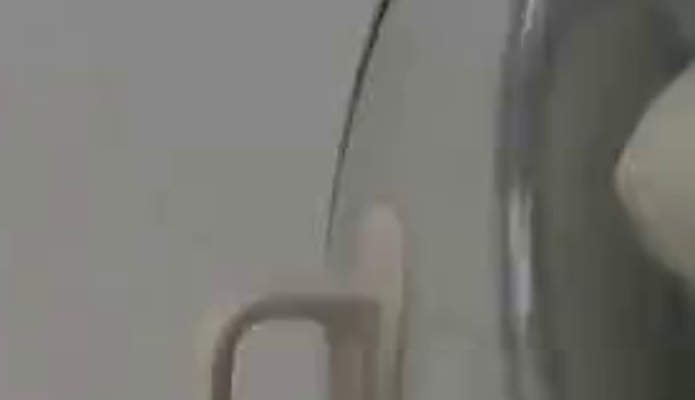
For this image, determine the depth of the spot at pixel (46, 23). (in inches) ~17.7 inches
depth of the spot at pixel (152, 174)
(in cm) ~46.6 centimetres
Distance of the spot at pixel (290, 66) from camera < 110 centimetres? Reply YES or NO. YES
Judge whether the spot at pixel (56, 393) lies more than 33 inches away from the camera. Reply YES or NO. NO
